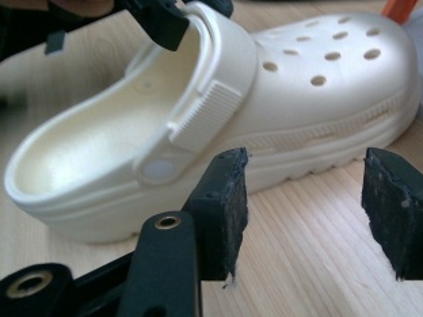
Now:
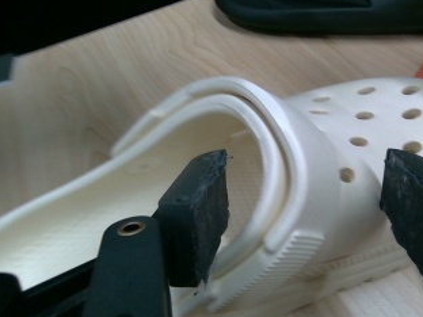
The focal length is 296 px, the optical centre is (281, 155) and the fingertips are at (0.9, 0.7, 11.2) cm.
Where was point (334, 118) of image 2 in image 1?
[280, 41]
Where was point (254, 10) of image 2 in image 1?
out of view
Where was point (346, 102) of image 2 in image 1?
[292, 32]
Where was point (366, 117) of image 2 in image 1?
[304, 39]
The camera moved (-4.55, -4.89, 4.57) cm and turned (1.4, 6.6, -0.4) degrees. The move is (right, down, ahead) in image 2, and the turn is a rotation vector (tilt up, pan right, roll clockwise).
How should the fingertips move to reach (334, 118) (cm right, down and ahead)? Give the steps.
Match in image 1: (280, 41)
Lens distortion: small
With the camera's turn undone = (280, 41) rotated by (-1.4, -6.6, 0.4) degrees = (247, 48)
Parallax in x = 247 - 334 = -87 px
Pixels from centre = 247 - 281 = -34 px
Depth = (focal length * move right - pixels from centre * move ahead) / parallax = (296 * (-4.55) - (-34) * 4.57) / (-87) = (-1346.8 - (-155.38)) / (-87) = -1191.42 / (-87) = 13.7 cm
Right of the camera = (x - centre x) * depth / focal length = (334 - 281) * 13.7 / 296 = 2.5 cm
Down from the camera = (y - centre y) * depth / focal length = (118 - 155) * 13.7 / 296 = -1.7 cm
From the fingertips = (right, down, depth) - fingertips = (2.5, -1.7, 13.7) - (0.9, 0.7, 11.2) = (1.6, -2.4, 2.5) cm
Is that point where the fingertips would close? no
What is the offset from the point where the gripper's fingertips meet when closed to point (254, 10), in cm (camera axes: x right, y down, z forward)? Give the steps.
Match in image 1: out of view, so can't triangulate
Depth ≈ 28.7 cm
Right of the camera ≈ -2.7 cm
Down from the camera ≈ -14.2 cm
From the fingertips = (right, down, depth) - fingertips = (-2.7, -14.2, 28.7) - (0.9, 0.7, 11.2) = (-3.6, -14.9, 17.5) cm
Is that point where the fingertips would close? no
